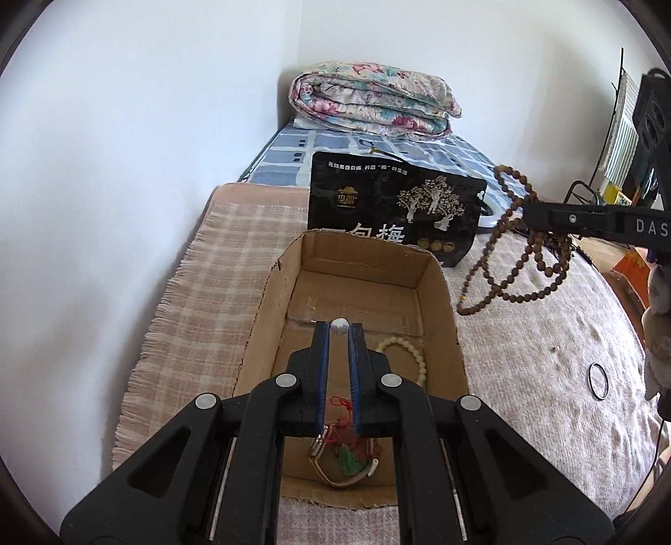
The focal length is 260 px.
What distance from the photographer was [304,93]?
0.85 m

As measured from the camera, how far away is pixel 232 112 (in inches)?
18.59

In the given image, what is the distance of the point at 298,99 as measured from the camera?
864 millimetres

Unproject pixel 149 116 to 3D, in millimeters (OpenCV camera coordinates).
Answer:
(-225, -179, 212)

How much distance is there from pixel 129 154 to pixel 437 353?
0.39 meters

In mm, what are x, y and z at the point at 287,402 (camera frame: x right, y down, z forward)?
(-15, 43, 72)

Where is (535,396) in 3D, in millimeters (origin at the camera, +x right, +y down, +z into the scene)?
(246, 163, 217)

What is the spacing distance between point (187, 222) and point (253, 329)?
0.892 ft

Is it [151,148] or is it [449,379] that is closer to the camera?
[449,379]

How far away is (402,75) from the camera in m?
0.82

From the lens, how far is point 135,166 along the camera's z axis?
213mm

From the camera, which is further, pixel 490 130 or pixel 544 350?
pixel 490 130

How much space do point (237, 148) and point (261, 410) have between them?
24.86 inches

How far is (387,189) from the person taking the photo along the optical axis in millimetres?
312

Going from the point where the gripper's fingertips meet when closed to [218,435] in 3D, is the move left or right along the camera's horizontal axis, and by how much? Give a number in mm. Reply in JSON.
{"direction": "left", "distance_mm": 35}

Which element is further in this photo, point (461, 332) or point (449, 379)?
point (461, 332)

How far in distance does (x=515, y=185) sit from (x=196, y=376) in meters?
1.17

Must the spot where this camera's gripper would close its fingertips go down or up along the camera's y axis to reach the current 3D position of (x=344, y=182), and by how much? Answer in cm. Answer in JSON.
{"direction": "up", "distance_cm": 13.5}

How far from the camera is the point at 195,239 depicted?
1.176 ft

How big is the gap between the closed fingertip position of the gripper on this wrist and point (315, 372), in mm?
46

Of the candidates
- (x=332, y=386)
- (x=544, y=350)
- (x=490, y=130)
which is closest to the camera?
(x=332, y=386)

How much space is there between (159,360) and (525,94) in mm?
2163

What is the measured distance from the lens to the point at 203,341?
245mm

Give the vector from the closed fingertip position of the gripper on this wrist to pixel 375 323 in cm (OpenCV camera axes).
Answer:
(4.4, 3.1, 15.4)

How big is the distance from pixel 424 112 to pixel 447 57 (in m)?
0.66

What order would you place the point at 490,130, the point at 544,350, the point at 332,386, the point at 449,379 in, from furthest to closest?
1. the point at 490,130
2. the point at 544,350
3. the point at 332,386
4. the point at 449,379

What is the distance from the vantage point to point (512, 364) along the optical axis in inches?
10.02
